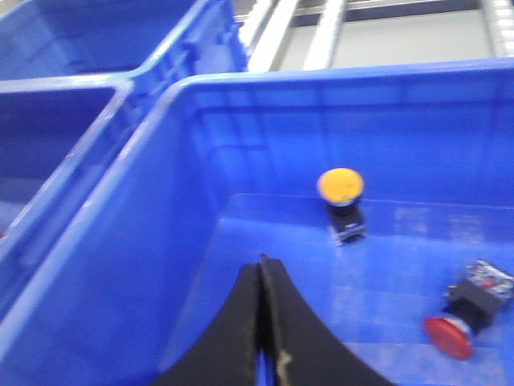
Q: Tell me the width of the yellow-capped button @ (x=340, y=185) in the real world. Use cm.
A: 3.7 centimetres
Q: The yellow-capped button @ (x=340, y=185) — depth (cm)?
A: 33.1 centimetres
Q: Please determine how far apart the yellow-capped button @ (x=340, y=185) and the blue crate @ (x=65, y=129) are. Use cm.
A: 30.8 centimetres
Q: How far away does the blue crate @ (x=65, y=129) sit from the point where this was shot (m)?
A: 0.437 metres
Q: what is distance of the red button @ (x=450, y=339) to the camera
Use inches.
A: 10.8 inches
